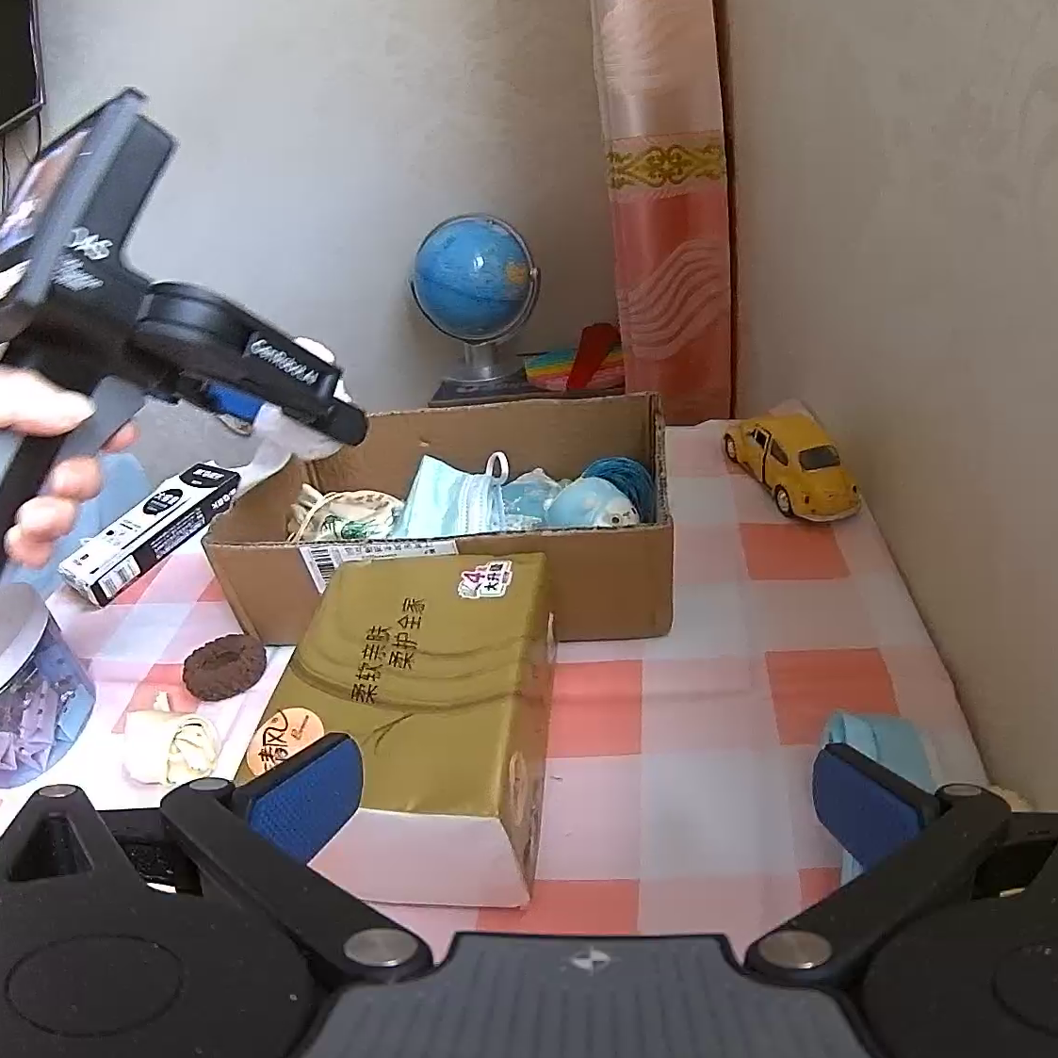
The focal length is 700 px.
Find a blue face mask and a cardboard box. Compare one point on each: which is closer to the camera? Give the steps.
Blue face mask: at (449, 503), depth ≈ 34.7 cm
Cardboard box: at (611, 576), depth ≈ 30.2 cm
Comparison: 30.2 < 34.7
Closer to the camera: cardboard box
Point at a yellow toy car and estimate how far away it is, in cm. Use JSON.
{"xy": [784, 452], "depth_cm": 39.8}
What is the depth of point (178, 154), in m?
0.997
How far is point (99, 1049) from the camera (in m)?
0.037
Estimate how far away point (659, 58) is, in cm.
63.9
